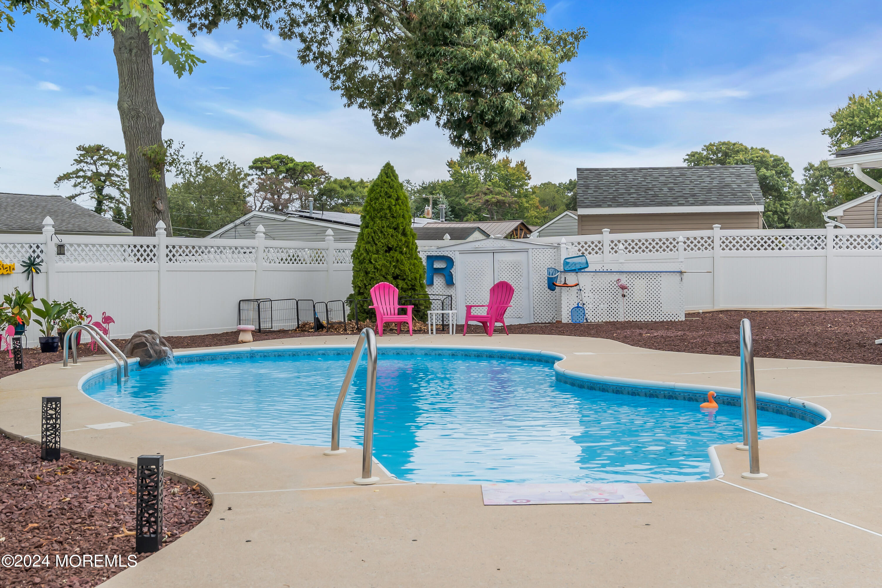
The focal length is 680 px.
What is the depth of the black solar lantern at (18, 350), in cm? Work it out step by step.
Edges: (18, 335), (17, 369)
Real size ≈ 38.4 cm
Apparent size = sqrt((18 - 17)^2 + (369 - 335)^2) = 34 px
Depth = focal length * real size / apparent size = 680 * 38.4 / 34 = 768.0 cm
